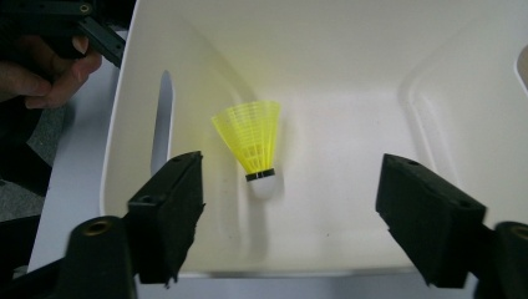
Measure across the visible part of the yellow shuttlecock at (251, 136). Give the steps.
True size ≈ 6.7 cm
Opposite edges: (243, 103), (262, 175)
Apparent size = √((262 - 243)² + (175 - 103)²) = 74 px
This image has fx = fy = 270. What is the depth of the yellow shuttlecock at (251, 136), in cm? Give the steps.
Distance = focal length · true size / apparent size = 270 · 6.7 / 74 = 24.4 cm
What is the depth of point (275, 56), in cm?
24.8
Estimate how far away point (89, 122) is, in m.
0.295
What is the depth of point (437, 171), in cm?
25.1
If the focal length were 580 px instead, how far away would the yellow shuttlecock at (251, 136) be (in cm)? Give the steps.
Distance = focal length · true size / apparent size = 580 · 6.7 / 74 = 52.5 cm
